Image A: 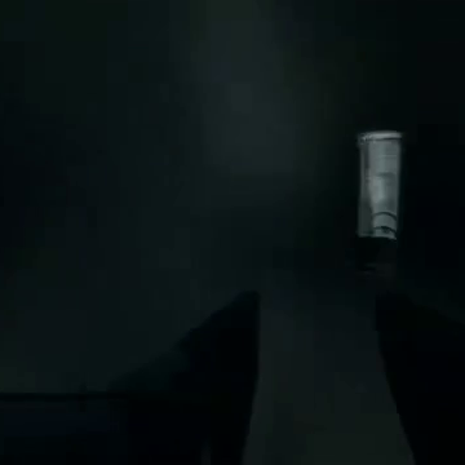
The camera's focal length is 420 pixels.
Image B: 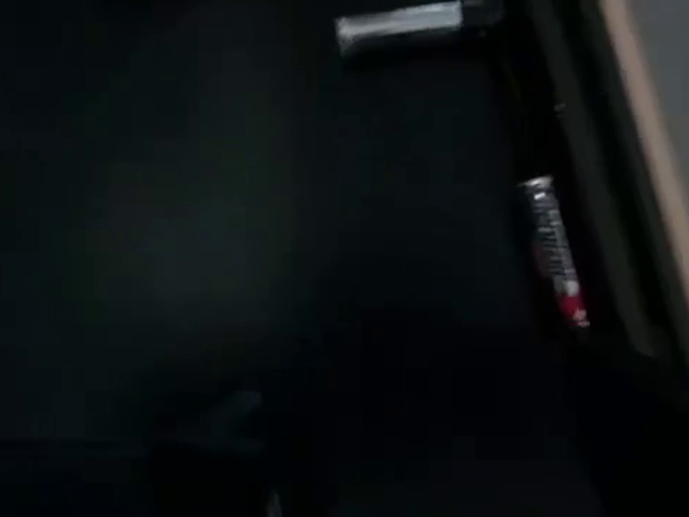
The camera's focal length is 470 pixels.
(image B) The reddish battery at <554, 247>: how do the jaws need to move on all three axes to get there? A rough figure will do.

27 mm to the right / 17 mm up / 18 mm forward.

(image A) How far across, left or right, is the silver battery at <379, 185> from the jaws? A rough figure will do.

20 mm to the right.

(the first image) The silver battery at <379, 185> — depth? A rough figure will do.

126 mm.

